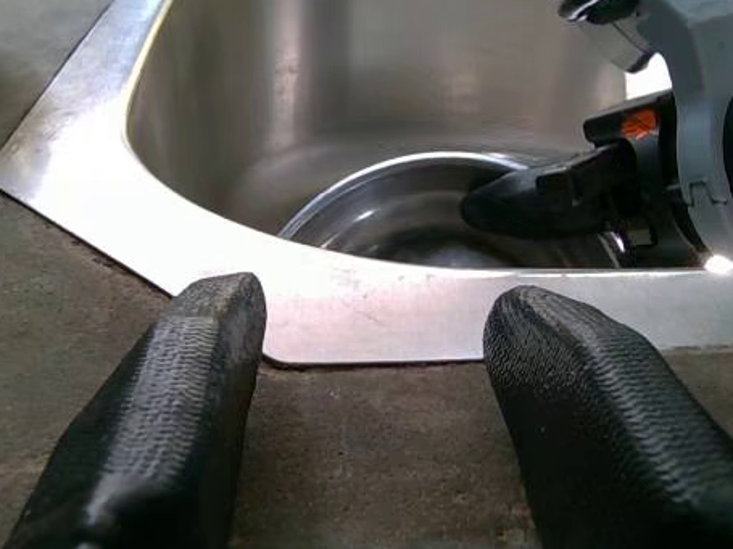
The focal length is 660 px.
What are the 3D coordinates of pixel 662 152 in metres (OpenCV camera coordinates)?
(0.094, -0.039, 0.212)

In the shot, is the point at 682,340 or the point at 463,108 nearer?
the point at 682,340

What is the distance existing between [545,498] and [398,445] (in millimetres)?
23

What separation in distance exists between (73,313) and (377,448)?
63mm

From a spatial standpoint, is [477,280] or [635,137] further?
[635,137]

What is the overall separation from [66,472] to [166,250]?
0.267ft

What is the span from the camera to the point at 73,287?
5.00 inches

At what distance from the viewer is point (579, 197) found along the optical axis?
229mm

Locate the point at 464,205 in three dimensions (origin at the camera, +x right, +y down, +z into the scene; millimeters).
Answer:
(43, -30, 289)

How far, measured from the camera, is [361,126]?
0.58 m

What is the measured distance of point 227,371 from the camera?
0.08 meters

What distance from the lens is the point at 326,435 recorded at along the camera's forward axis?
0.10 metres

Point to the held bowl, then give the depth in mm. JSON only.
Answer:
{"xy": [409, 205], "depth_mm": 321}

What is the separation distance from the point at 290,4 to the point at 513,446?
1.548 ft

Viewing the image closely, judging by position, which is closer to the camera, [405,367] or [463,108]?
[405,367]

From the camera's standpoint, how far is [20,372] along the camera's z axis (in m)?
0.11

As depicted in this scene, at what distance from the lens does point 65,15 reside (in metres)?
0.29

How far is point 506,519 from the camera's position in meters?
0.09
